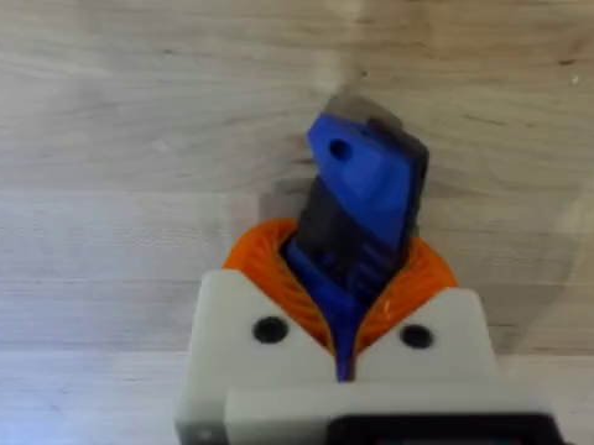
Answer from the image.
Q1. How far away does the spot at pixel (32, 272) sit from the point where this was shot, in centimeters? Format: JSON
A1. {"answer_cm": 22.7}

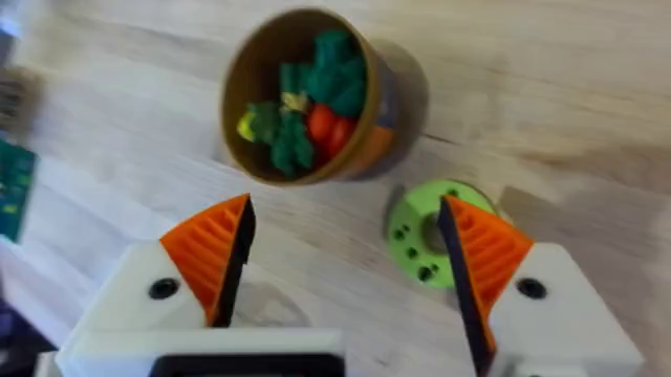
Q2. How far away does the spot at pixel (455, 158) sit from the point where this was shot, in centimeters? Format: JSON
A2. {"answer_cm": 33.2}

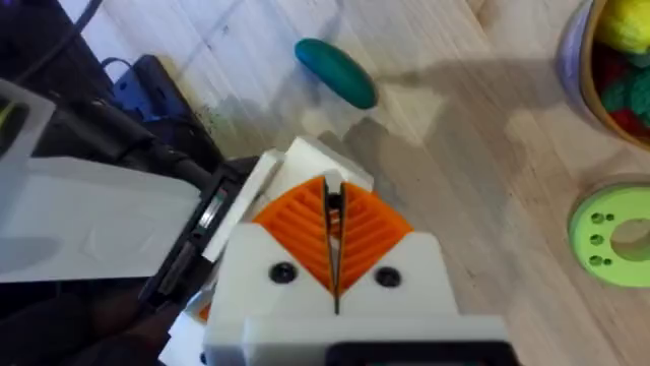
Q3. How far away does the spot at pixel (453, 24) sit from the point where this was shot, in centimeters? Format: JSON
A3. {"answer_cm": 32.7}

